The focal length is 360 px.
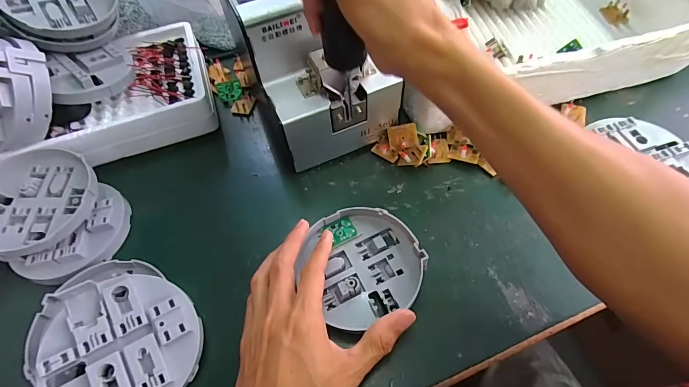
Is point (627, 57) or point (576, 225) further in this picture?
point (627, 57)

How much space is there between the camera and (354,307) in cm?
29.3

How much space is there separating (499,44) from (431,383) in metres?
0.370

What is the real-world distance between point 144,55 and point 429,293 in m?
0.417

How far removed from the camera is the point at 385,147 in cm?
38.4

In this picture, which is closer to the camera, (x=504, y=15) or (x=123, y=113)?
(x=123, y=113)

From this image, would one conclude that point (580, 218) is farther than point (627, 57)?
No

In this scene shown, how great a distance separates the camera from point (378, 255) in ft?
1.018

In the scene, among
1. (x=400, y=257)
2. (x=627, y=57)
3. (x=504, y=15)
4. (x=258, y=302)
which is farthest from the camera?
(x=504, y=15)

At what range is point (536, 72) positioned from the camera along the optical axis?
1.107 feet

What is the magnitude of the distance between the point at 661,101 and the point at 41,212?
0.648m

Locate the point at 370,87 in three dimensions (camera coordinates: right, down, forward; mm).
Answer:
(24, -98, 331)

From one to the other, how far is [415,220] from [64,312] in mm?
288

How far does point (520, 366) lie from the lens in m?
0.493

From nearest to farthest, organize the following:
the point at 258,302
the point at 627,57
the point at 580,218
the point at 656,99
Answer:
the point at 580,218 → the point at 258,302 → the point at 627,57 → the point at 656,99

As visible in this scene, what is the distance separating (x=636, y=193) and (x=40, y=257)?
0.445 m

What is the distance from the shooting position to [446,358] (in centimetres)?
27.7

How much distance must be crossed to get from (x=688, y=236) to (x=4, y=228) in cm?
50.1

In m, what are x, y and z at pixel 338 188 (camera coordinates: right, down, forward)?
(-0.006, -0.006, 0.368)

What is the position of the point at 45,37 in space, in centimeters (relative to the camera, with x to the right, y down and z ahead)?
(-29.9, -15.6, 36.0)

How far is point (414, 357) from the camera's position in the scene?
0.913ft

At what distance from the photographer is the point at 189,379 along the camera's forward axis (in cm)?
26.8

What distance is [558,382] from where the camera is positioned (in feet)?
1.556
